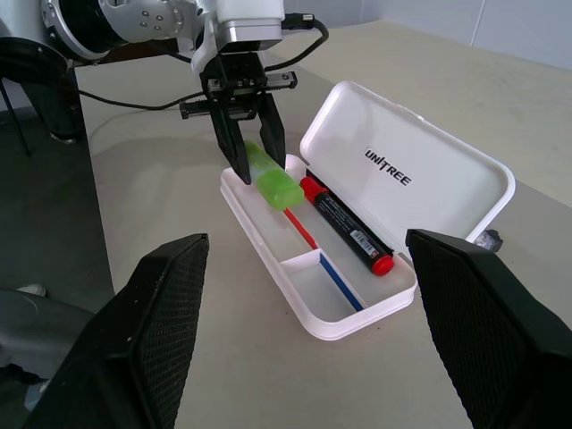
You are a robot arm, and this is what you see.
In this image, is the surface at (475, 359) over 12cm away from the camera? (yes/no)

no

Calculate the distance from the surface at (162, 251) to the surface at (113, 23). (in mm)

308mm

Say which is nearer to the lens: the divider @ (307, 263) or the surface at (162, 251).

the surface at (162, 251)

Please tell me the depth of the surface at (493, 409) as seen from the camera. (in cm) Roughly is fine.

6cm

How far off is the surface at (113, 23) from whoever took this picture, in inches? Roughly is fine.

12in

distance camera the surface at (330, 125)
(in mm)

353mm

